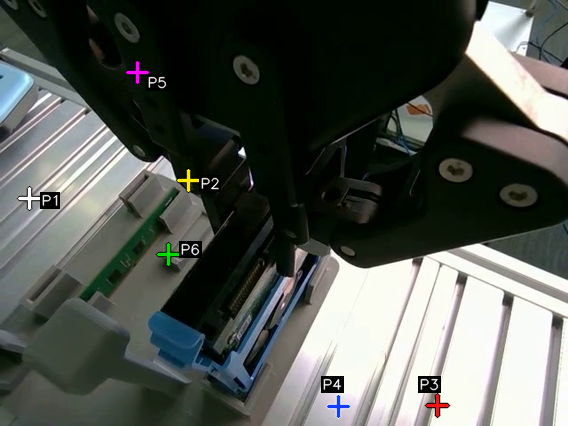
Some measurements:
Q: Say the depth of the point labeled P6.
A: It's about 29.4 centimetres away.
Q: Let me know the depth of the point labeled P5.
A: 7.8 centimetres.
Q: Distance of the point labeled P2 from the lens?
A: It's 12.1 centimetres away.
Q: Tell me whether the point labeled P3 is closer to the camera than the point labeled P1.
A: Yes.
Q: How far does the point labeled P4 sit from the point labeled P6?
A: 17.8 centimetres
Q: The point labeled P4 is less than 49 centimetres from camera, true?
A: Yes.
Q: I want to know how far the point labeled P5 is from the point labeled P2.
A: Best guess: 4.7 centimetres.
